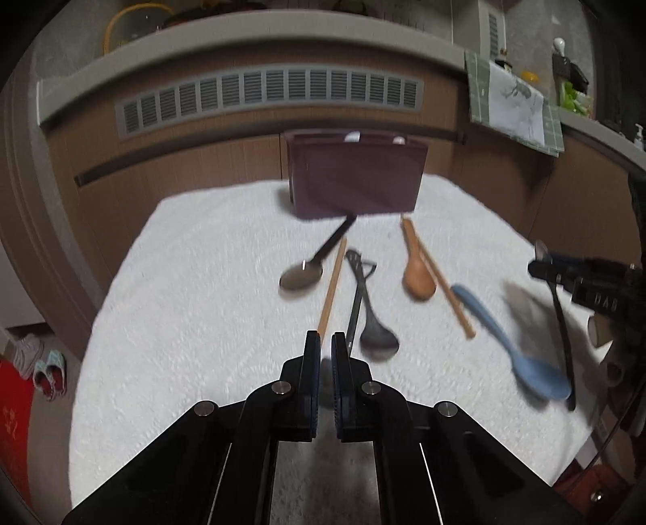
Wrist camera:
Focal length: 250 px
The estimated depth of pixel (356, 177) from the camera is 0.29 meters.
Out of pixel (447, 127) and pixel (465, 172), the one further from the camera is pixel (465, 172).
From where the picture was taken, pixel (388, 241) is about 0.28 meters away.
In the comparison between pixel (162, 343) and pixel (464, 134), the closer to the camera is pixel (162, 343).
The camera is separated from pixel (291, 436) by 0.06 meters.
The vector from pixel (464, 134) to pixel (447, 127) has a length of 0.06 meters.
